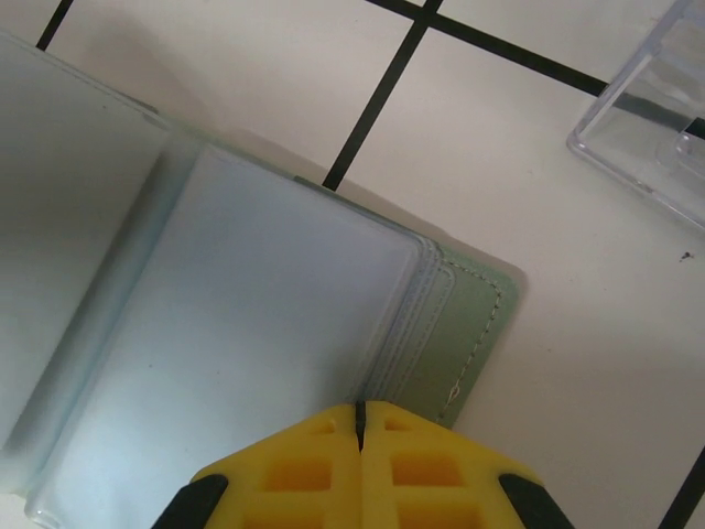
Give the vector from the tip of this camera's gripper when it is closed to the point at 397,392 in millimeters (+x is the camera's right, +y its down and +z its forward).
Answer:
(8, -8, 1)

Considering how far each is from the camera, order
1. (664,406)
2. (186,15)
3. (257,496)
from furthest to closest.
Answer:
(186,15) > (664,406) > (257,496)

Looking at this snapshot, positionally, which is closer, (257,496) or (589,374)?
(257,496)

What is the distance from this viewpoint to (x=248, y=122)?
11.3 centimetres

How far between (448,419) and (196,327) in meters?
0.06

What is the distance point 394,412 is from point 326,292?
0.03 metres

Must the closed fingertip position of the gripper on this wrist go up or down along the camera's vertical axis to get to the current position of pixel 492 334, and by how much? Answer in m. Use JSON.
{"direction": "up", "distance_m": 0.020}

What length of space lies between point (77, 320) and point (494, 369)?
0.10 metres

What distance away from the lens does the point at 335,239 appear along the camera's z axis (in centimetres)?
9.7

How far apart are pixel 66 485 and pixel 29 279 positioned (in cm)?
5.0

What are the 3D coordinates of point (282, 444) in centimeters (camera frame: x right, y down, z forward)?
(-1.2, 3.0, 7.3)

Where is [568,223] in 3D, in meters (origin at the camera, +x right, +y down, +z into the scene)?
(0.048, -0.010, 0.097)

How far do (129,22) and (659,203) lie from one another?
0.475ft

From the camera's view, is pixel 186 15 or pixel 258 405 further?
pixel 186 15

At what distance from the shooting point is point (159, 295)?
0.331ft

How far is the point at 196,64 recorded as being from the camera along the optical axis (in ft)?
0.39

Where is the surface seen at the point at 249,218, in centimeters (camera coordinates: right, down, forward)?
(-2.4, -1.2, 10.0)

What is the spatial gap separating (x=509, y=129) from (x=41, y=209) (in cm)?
11.7

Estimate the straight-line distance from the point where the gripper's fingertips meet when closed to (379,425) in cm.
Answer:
1.6

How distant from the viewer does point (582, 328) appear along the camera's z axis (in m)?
0.09

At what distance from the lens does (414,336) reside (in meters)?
0.09

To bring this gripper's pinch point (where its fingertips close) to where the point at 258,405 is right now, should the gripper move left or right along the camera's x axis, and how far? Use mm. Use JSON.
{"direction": "left", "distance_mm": 23}

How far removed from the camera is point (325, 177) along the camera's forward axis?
0.11m

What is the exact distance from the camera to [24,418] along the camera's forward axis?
0.10 m

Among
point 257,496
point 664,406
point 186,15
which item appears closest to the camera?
point 257,496

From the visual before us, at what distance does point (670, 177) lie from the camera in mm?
93

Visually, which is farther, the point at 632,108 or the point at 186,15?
the point at 186,15
